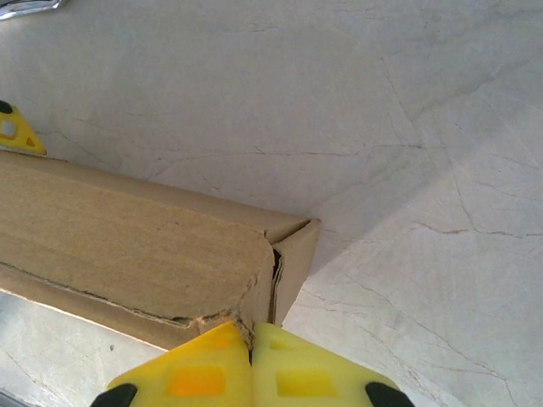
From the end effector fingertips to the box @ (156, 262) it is 0.047 m.
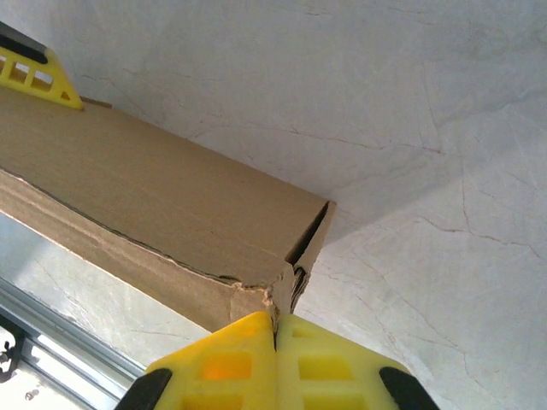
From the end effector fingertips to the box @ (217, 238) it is 0.045 m.
